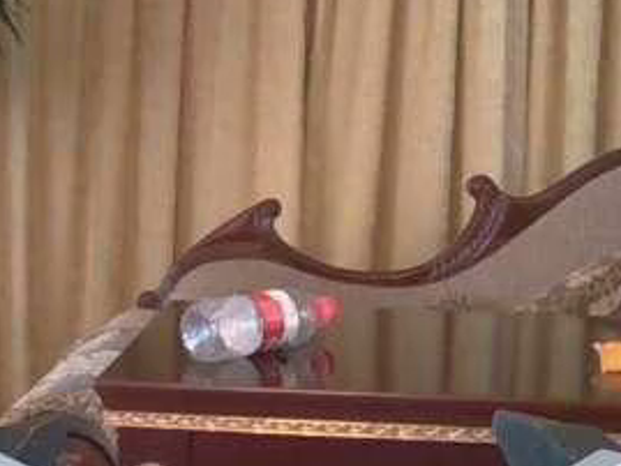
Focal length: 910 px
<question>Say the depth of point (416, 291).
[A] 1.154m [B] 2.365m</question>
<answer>B</answer>
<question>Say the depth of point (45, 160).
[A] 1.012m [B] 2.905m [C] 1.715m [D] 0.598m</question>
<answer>B</answer>
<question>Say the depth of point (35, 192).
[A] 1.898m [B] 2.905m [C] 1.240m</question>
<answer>B</answer>
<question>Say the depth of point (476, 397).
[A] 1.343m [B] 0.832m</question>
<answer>B</answer>
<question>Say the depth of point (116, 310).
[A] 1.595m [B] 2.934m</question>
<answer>B</answer>
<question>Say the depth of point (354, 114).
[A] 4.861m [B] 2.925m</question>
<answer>B</answer>
